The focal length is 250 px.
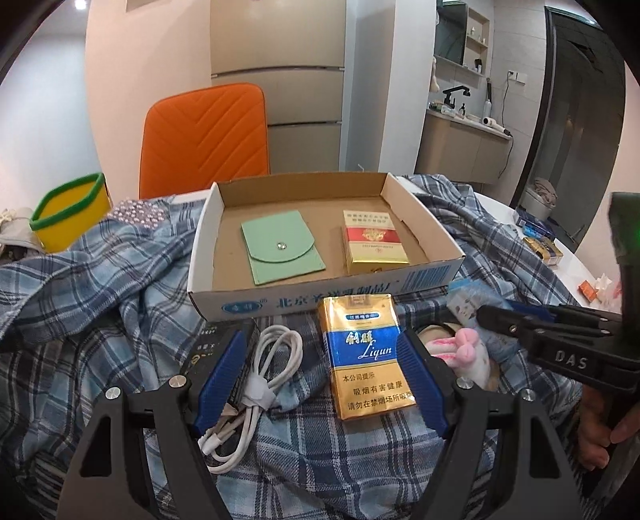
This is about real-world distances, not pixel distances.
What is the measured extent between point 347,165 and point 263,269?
150.8 centimetres

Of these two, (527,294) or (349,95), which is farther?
(349,95)

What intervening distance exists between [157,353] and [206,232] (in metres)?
0.13

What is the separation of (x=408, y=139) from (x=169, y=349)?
4.287 ft

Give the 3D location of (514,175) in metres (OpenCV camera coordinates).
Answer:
(1.492, -0.699, 1.335)

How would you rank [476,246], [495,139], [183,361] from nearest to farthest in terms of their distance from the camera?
[183,361], [476,246], [495,139]

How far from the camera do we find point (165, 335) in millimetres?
155

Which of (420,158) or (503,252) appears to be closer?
(503,252)

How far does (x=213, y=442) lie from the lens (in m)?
0.11

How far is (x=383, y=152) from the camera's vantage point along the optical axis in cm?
111.3

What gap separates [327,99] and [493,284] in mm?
923

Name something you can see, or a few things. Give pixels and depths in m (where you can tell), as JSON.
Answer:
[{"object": "mint green snap pouch", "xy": [280, 252], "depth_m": 0.242}, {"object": "coiled white cable", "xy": [260, 384]}, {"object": "orange chair", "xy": [208, 136], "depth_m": 0.477}]

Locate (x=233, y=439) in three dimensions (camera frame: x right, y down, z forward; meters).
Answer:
(-0.053, 0.106, 0.118)

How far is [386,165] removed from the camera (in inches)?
46.02

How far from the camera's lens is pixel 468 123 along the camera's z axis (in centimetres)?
104.0

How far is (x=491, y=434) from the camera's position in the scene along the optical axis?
111 millimetres

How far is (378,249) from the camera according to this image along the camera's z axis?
0.23 metres

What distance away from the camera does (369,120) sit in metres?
1.13
